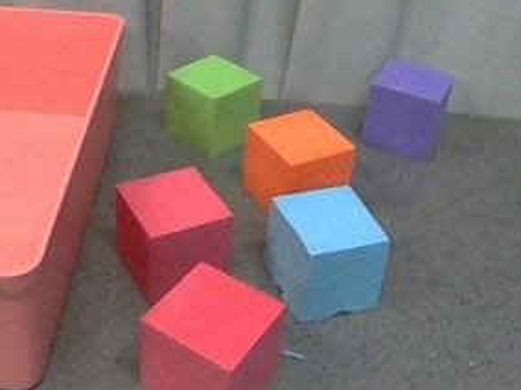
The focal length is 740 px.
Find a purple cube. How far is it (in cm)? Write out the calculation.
Position in the image: (411, 94)
Opposite edges: (392, 151), (418, 66)
Span in pixels = √((418 − 392)² + (151 − 66)²) = 89 px
Physical span ≈ 7.9 cm
Depth = focal length × physical span / span in pixels = 740 × 7.9 / 89 = 65.7 cm
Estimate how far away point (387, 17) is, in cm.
66.8
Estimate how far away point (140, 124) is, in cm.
68.2
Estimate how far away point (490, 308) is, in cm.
50.2
